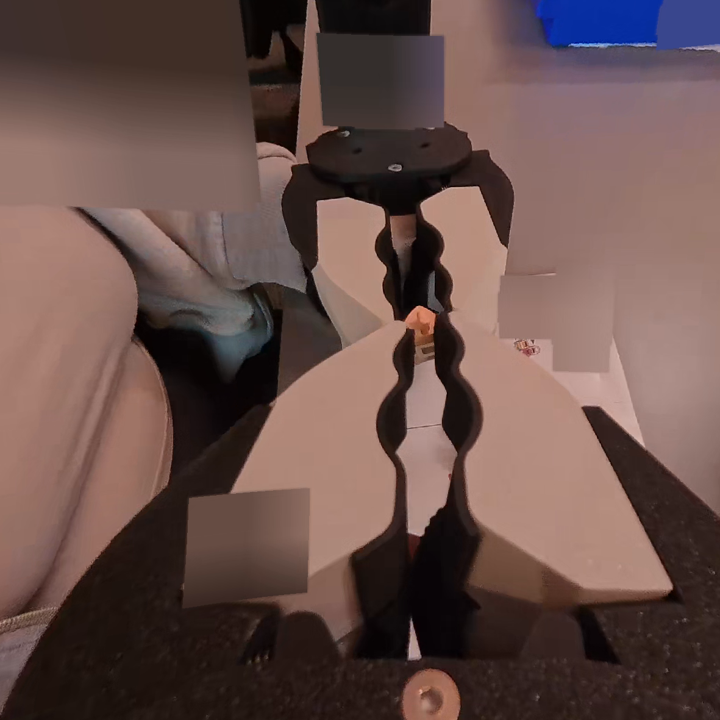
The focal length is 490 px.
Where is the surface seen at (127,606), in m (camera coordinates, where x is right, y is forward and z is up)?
(-0.028, 0.066, -0.031)

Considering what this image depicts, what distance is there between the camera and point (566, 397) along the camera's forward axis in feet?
0.301

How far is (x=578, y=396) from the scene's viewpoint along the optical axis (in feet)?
0.954

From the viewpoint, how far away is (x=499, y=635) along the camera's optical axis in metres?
0.235

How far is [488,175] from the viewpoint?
8.01 inches

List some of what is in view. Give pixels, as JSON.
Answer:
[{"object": "open instruction booklet", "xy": [570, 386]}]

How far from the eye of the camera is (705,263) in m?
0.320

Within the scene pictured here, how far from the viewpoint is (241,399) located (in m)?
0.432

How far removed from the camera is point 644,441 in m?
0.275

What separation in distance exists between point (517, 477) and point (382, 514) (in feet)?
0.074

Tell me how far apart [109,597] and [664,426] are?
12.02 inches

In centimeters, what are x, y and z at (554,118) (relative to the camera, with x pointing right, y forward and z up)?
(16.4, 38.6, 19.9)

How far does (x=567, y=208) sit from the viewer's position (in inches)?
13.76
